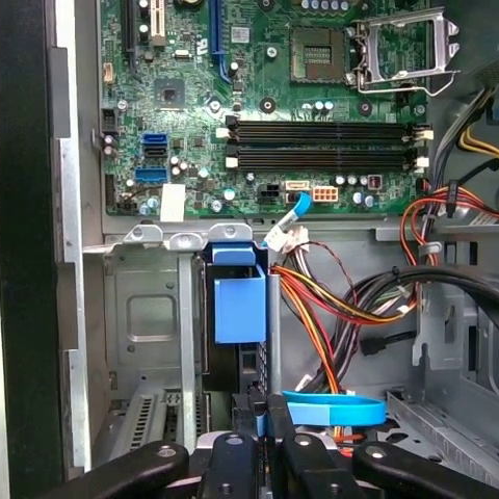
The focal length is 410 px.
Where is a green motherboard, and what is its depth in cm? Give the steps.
Position in the image: (195, 68)
Endpoints: (102, 108), (425, 108)
Size in pixels = 425 - 102 = 323 px
Physical size ≈ 24.0 cm
Distance from the camera = focal length · physical size / size in pixels = 410 · 24.0 / 323 = 30.5 cm
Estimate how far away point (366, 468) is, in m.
0.101
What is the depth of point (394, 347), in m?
0.336
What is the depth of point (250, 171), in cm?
29.9
